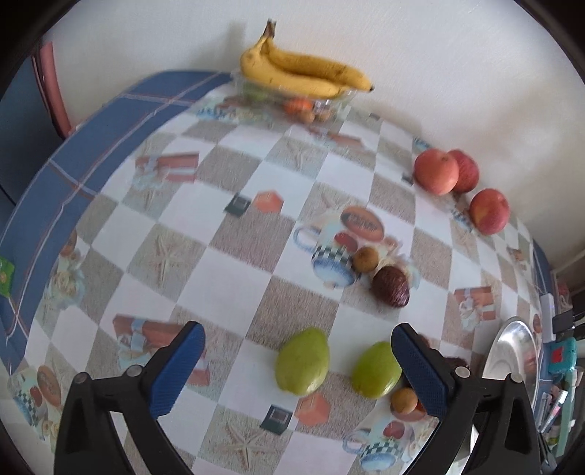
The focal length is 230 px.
- Camera distance of the spot at pixel (196, 81) in centimeters? Just the number.
= 32.2
- Estimate the extra distance from the camera to the spot at pixel (321, 252) compared with the spot at pixel (283, 430). Report lengths in centimeters. Just the number.
= 7.1
- How far back from the lens is the spot at pixel (340, 441) in centimeters? Just the number.
= 14.0
- what depth is the spot at pixel (326, 150) at
Report lengths in centimeters. Just the number.
= 27.0
